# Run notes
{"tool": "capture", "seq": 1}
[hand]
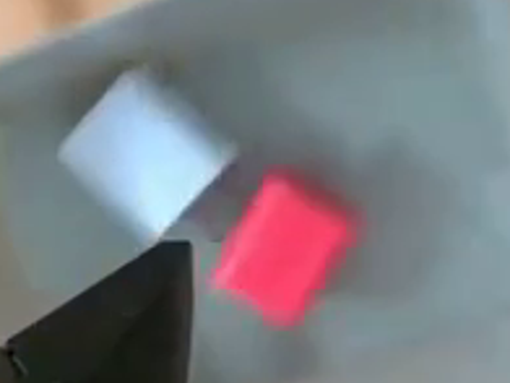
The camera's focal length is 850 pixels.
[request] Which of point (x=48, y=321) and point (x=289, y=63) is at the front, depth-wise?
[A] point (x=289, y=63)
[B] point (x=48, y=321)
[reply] [B]
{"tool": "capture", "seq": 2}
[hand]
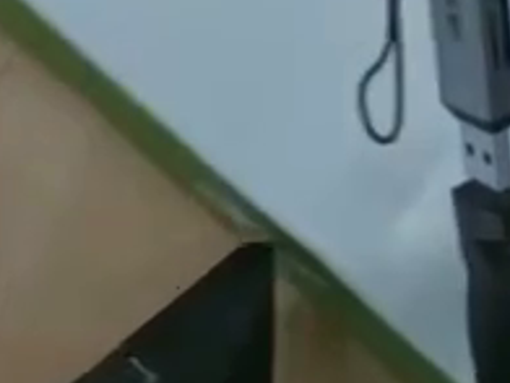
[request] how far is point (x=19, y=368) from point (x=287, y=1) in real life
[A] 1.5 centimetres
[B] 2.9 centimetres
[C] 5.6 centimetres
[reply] [C]
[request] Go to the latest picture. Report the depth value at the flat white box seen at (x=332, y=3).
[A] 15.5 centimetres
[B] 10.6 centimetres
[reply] [B]
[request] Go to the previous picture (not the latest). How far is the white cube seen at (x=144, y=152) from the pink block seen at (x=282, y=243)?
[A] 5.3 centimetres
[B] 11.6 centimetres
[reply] [A]
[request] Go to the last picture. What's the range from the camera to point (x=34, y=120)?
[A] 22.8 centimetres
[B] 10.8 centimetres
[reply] [B]
